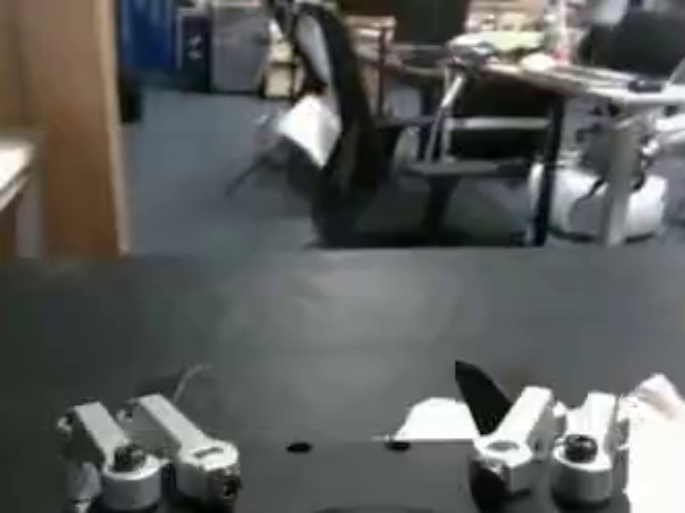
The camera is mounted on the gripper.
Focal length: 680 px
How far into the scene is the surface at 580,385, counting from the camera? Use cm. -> 44.6 centimetres.
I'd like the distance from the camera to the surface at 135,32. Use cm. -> 616.3 centimetres.
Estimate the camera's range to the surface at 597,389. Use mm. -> 442 millimetres.
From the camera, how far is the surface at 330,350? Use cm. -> 47.2 centimetres.
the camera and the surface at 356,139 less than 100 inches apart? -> Yes.
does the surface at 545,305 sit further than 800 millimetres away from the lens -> No.
